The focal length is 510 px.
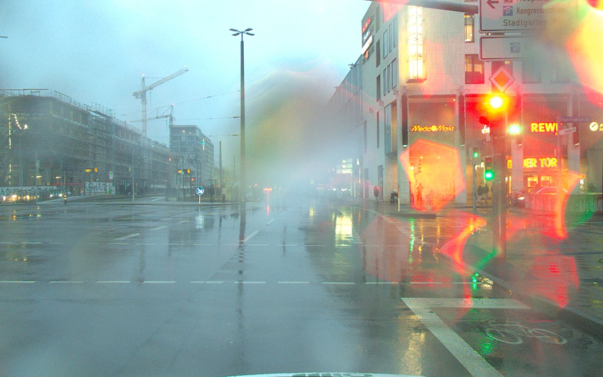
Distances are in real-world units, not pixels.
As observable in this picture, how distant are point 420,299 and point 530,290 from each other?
182cm

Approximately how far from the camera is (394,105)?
1915 inches

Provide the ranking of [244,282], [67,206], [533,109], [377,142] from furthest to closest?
1. [377,142]
2. [533,109]
3. [67,206]
4. [244,282]

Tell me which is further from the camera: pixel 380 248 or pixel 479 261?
pixel 380 248

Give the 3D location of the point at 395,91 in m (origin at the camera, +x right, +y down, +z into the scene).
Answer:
(7.98, -8.03, 45.49)

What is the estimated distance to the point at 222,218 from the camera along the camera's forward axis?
39.5 meters

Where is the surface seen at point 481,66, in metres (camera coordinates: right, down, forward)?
(3.70, -2.40, 10.74)

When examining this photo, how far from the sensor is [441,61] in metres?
10.9

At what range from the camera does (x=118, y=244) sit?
12.5 metres

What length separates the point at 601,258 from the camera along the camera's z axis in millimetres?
10069

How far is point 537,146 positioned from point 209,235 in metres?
31.9

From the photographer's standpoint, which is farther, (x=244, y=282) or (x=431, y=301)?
(x=244, y=282)

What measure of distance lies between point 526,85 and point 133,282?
44893mm

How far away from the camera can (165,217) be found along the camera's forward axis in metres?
38.5

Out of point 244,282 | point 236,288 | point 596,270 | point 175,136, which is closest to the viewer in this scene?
point 236,288

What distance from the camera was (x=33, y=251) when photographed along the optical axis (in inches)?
438

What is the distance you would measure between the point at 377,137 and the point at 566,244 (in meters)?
42.6

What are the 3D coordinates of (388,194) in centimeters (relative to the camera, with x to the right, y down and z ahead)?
(822, 86, 5103)

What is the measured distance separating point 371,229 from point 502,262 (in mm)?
46514

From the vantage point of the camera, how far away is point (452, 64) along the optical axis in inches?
428

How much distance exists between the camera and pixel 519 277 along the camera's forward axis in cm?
840

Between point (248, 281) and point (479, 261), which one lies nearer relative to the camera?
point (248, 281)

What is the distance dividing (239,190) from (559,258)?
1535 inches
